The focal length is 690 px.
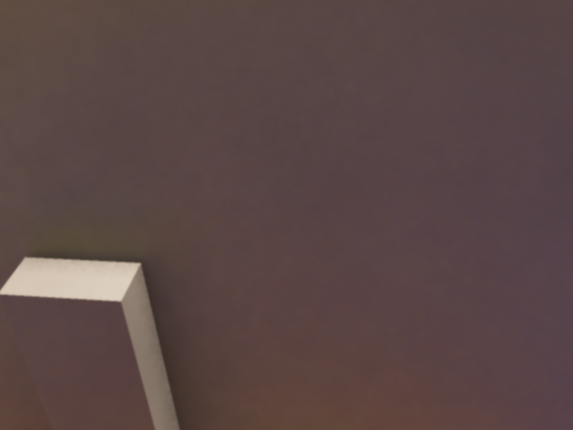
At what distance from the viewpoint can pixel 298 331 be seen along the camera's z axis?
323 millimetres

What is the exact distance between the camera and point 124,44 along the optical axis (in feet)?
0.827

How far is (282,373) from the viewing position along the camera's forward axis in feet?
1.118

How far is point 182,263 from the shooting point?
30.9cm

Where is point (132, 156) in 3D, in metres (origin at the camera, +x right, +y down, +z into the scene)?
(-0.062, -0.024, 0.280)

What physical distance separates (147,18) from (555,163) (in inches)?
6.19

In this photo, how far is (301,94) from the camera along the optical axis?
252mm

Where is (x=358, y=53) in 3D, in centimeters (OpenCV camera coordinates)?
(2.5, -5.6, 24.0)

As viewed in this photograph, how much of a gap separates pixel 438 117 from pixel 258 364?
158 mm

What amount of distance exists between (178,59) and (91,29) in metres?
0.032

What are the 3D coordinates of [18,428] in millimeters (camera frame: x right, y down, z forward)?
(-154, 123, 402)

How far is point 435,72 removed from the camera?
23.9cm

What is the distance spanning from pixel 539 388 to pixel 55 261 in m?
0.232

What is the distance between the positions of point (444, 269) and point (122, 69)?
152 millimetres

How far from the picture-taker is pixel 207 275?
31.1 cm

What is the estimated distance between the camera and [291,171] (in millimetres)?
272

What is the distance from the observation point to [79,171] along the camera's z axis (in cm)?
28.9
